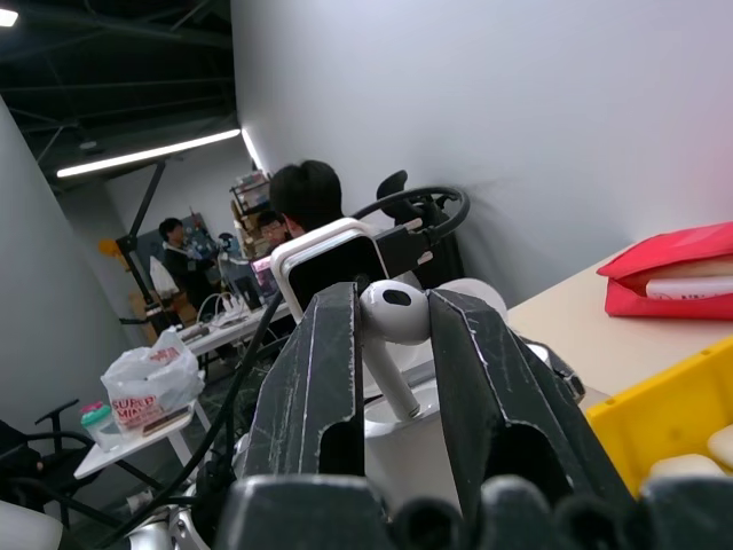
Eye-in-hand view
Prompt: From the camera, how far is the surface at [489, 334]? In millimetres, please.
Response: 72 millimetres.

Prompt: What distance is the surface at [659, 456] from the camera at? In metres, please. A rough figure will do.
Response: 0.34 metres.

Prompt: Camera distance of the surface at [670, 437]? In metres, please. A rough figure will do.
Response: 0.34 metres.

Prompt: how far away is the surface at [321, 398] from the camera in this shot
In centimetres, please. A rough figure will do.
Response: 6 centimetres.

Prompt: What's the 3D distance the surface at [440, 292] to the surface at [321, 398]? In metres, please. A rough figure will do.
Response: 0.04 metres.

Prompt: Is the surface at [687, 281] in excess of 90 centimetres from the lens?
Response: No.

